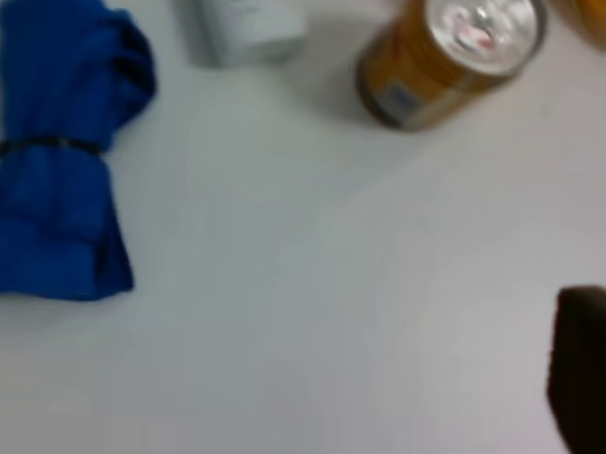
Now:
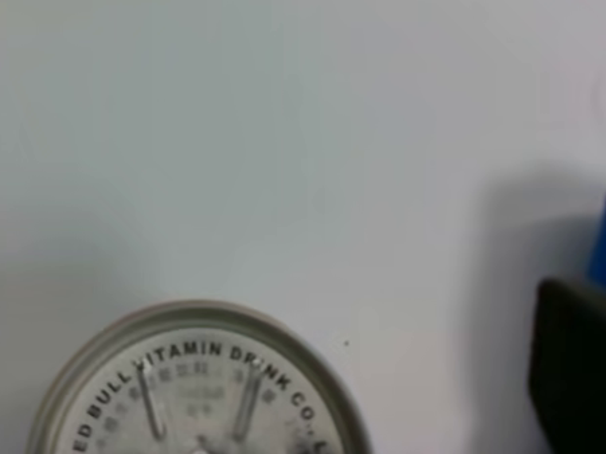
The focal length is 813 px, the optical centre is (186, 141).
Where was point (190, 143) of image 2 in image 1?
out of view
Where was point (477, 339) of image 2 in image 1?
out of view
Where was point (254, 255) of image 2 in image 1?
out of view
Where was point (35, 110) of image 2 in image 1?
out of view
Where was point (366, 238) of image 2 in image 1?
out of view
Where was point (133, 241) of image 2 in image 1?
out of view
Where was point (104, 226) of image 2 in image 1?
out of view
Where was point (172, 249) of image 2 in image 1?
out of view
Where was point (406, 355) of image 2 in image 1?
out of view
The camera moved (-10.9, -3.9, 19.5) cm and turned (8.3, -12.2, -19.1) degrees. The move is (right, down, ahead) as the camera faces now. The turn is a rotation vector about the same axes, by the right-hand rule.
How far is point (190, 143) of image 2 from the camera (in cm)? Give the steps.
Same point in image 1: out of view, so can't triangulate
Estimated depth ≈ 25.1 cm
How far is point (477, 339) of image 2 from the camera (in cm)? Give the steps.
Same point in image 1: out of view, so can't triangulate
Estimated depth ≈ 23.5 cm
